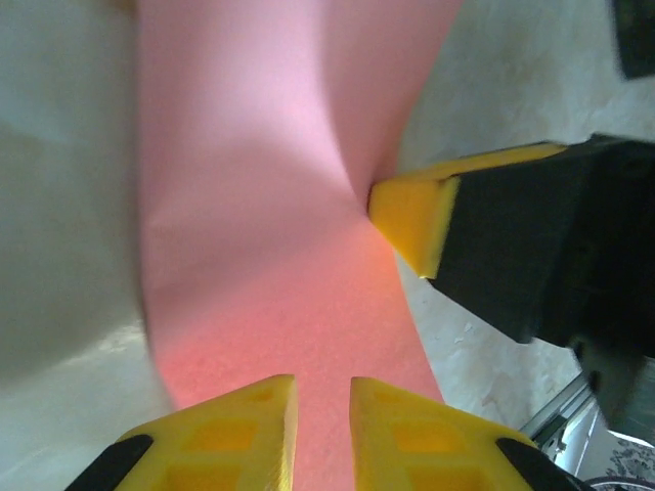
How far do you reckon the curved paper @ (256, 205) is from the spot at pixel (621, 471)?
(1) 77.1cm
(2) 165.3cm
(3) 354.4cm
1

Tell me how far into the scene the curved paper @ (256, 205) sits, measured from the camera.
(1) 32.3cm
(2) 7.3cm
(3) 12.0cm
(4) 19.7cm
3

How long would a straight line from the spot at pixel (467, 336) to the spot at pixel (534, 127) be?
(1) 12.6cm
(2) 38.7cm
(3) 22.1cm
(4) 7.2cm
1

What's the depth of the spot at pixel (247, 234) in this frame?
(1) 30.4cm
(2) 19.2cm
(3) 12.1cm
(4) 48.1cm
3

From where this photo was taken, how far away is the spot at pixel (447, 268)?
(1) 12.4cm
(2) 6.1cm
1

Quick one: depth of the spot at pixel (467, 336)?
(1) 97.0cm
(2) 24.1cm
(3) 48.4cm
2

